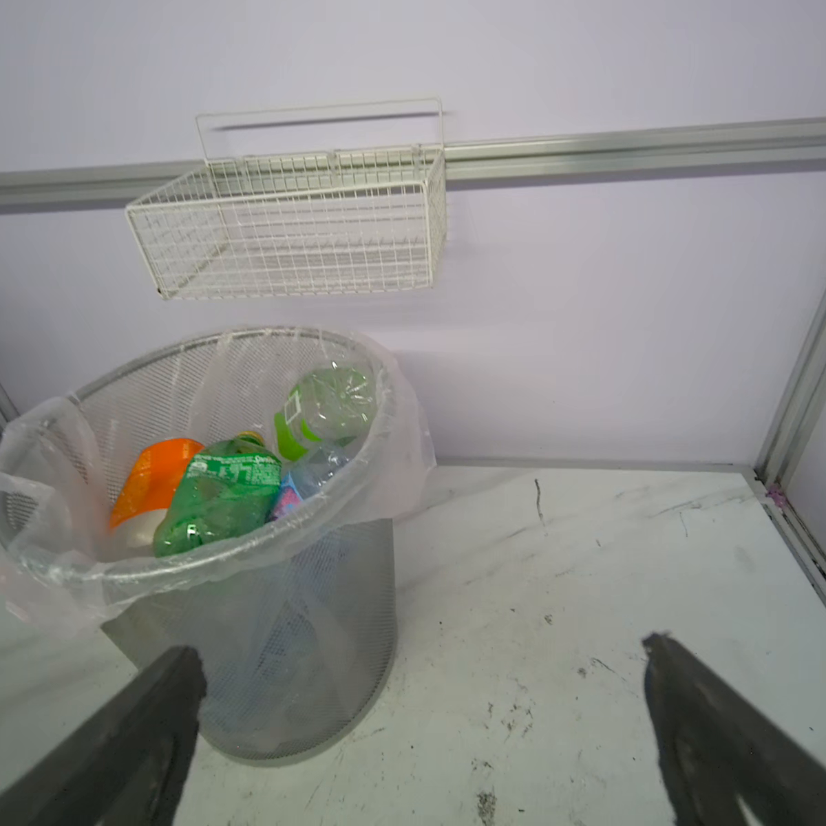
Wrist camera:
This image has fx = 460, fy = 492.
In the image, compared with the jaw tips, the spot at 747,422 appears higher.
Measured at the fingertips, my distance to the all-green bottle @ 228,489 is 0.274 meters.
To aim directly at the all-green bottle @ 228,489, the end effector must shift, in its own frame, down.
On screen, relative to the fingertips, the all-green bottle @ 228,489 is higher.
